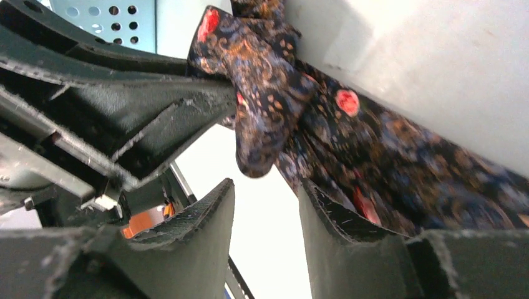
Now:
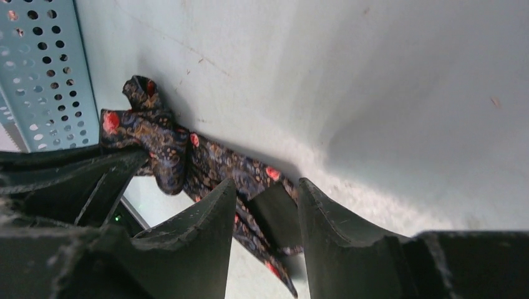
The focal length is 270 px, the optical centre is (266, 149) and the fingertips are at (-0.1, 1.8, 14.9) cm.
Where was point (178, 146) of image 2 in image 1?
[290, 98]
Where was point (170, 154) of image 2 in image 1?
[271, 107]
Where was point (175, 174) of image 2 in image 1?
[266, 147]
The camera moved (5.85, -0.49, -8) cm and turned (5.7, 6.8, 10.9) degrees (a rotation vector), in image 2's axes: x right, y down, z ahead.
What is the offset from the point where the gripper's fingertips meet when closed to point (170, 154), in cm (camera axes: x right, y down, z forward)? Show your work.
Match in image 1: (271, 107)
Lens distortion: small
Corrected for the turn = (271, 107) rotated by (-5.7, -6.8, -10.9) degrees = (234, 137)
Disparity in x = 234 - 170 = 64 px
Pixels from centre = 234 - 266 = -32 px
Depth = (focal length * move right - pixels from centre * move ahead) / disparity = (270 * 5.85 - (-32) * (-8)) / 64 = (1579.5 - 256) / 64 = 1323.5 / 64 = 20.7 cm
Right of the camera = (x - centre x) * depth / focal length = (170 - 266) * 20.7 / 270 = -7.4 cm
Down from the camera = (y - centre y) * depth / focal length = (154 - 149) * 20.7 / 270 = 0.4 cm
Offset = (right, down, depth) - fingertips = (-7.4, 0.4, 20.7) - (-0.1, 1.8, 14.9) = (-7.3, -1.4, 5.8) cm
Between the fingers? no
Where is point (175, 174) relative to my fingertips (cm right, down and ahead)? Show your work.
Match in image 1: (266, 147)
Lens distortion: small
Corrected for the turn = (266, 147) rotated by (-5.7, -6.8, -10.9) degrees = (236, 177)
Disparity in x = 236 - 175 = 61 px
Pixels from centre = 236 - 266 = -30 px
Depth = (focal length * move right - pixels from centre * move ahead) / disparity = (270 * 5.85 - (-30) * (-8)) / 61 = (1579.5 - 240) / 61 = 1339.5 / 61 = 22.0 cm
Right of the camera = (x - centre x) * depth / focal length = (175 - 266) * 22.0 / 270 = -7.4 cm
Down from the camera = (y - centre y) * depth / focal length = (174 - 149) * 22.0 / 270 = 2.0 cm
Offset = (right, down, depth) - fingertips = (-7.4, 2.0, 22.0) - (-0.1, 1.8, 14.9) = (-7.3, 0.2, 7.1) cm
Between the fingers? no
